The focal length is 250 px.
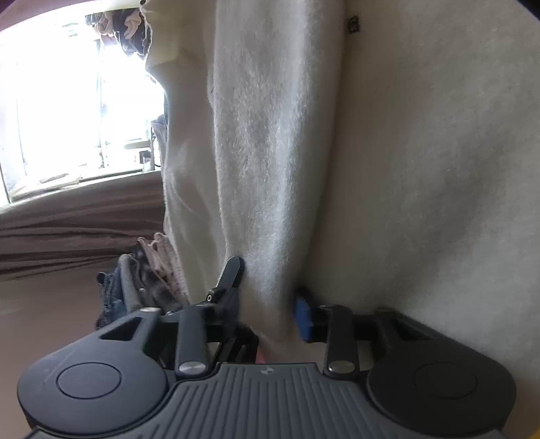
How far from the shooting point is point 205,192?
0.283 m

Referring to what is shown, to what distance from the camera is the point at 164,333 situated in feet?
0.244

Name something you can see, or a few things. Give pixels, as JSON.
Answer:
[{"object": "bright window", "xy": [64, 100]}]

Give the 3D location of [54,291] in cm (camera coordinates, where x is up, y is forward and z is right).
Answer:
(-47.4, 125.8, -150.0)

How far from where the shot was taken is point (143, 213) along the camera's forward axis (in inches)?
60.48

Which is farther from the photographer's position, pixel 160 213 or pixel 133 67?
pixel 133 67

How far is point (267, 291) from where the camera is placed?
15.7 cm

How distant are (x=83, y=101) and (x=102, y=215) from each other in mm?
1925

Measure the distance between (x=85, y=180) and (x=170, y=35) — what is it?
237.2 centimetres

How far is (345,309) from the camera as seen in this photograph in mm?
88

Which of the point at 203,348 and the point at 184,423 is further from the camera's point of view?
the point at 203,348

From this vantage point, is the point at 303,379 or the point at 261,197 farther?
the point at 261,197

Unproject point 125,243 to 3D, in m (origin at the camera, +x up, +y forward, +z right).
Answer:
(-0.148, 1.485, -0.950)

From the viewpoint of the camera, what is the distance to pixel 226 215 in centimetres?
19.4

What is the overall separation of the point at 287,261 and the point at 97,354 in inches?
4.06

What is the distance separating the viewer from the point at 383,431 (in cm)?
3.4

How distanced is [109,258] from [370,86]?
1.832 meters

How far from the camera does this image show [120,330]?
0.215 feet
